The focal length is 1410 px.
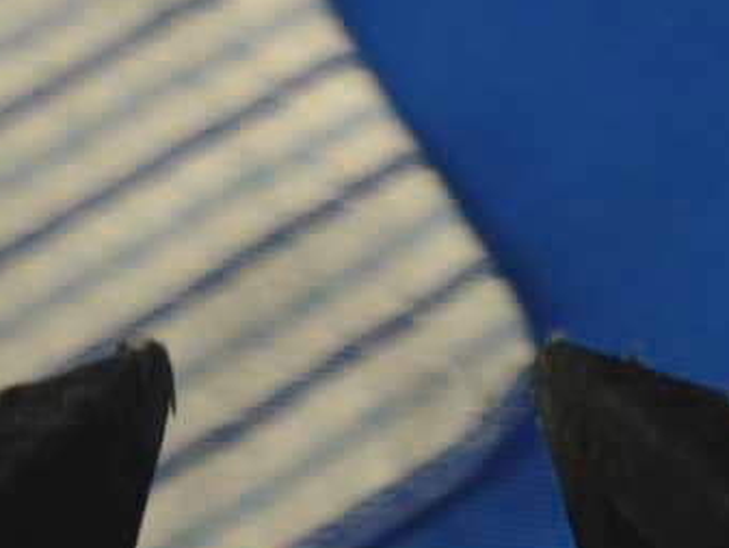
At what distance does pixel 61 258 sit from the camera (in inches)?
10.84

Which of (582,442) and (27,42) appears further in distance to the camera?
(27,42)

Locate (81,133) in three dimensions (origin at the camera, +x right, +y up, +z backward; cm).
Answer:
(-5.8, 2.9, -28.6)

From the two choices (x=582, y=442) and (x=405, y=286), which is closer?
(x=582, y=442)

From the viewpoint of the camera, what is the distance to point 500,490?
25.8cm

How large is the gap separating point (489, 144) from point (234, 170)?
0.170 feet

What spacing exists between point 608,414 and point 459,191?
153 millimetres

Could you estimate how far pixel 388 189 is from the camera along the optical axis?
0.279m

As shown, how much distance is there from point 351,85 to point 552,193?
47mm

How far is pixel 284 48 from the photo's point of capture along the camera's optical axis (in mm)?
293

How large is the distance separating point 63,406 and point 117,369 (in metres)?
0.014

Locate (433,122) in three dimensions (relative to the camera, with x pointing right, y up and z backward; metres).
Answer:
(0.014, 0.031, -0.288)

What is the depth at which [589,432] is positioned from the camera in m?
0.140

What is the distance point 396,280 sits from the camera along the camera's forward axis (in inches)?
10.68

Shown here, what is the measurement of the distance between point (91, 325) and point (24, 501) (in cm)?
16.8

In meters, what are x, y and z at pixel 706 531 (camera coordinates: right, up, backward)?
(0.026, -0.020, -0.108)

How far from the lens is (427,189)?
0.914 ft

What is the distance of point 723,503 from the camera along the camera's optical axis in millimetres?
104

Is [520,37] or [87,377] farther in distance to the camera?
[520,37]

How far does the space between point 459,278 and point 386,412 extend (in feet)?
0.099

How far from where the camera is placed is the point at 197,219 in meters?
0.278
